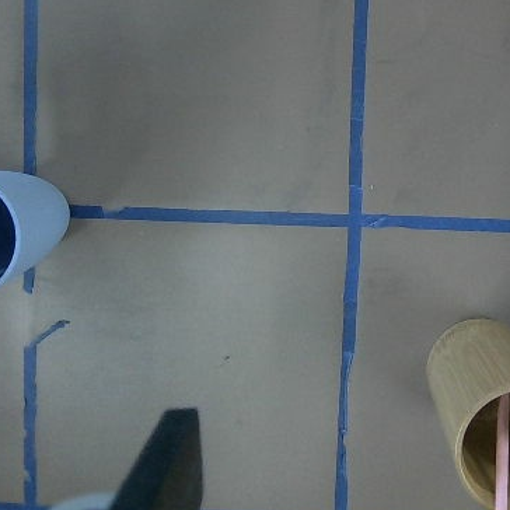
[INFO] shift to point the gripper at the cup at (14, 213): 21 centimeters to the left, then 2 centimeters up.
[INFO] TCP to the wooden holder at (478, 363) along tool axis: 25 centimeters.
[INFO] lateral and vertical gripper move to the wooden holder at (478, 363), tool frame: 7 centimeters to the right, then 8 centimeters down.
